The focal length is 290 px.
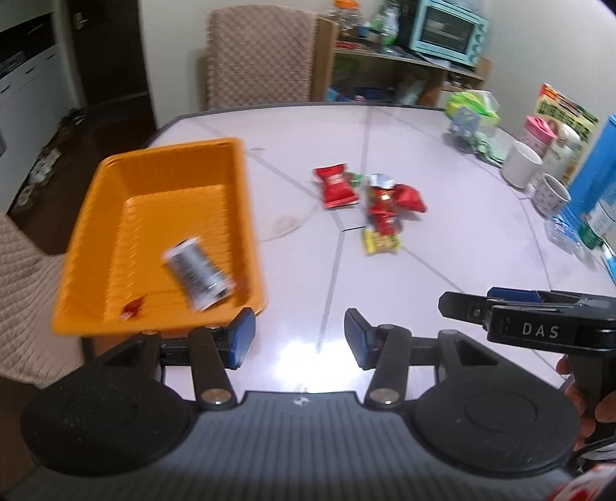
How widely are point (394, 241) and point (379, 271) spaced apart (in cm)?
4.8

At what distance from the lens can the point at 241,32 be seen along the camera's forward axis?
0.888m

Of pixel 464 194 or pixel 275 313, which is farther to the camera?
pixel 464 194

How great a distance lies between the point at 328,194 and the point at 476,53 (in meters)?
1.418

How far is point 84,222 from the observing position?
10.70 inches

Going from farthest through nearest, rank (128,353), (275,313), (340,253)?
(340,253) → (275,313) → (128,353)

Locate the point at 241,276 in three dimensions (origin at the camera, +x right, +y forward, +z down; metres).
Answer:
(-0.060, 0.285, 0.033)

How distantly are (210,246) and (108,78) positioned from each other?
2992 mm

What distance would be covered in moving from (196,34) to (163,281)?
1.263m

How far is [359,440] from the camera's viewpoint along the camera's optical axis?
4.6 cm

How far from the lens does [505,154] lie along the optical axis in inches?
24.47

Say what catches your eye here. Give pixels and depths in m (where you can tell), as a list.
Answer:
- pale glossy tabletop [442,239]: 0.393 m
- red pillow-shaped packet [337,186]: 0.405 m
- yellow flat packet [382,242]: 0.362 m
- small red wrapper [133,308]: 0.257 m
- silver-and-black foil snack packet [198,276]: 0.293 m
- blue carton [594,165]

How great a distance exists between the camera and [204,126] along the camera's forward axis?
0.536 meters

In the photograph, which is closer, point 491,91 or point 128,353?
point 128,353

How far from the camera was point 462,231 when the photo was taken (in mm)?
410

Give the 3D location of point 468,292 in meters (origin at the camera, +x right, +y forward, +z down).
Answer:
(0.227, 0.338, 0.066)

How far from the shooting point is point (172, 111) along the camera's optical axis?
1.284m

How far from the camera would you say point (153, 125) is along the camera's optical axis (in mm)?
1908
